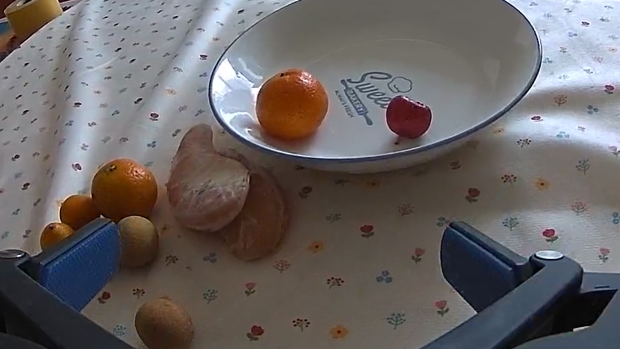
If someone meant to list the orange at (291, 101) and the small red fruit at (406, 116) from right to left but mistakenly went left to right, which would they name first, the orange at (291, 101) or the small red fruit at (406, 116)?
the orange
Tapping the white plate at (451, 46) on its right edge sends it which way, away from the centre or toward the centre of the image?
toward the centre
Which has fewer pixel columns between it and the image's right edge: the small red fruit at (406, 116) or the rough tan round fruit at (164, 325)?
the small red fruit
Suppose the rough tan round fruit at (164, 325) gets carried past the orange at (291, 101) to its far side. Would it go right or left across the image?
right
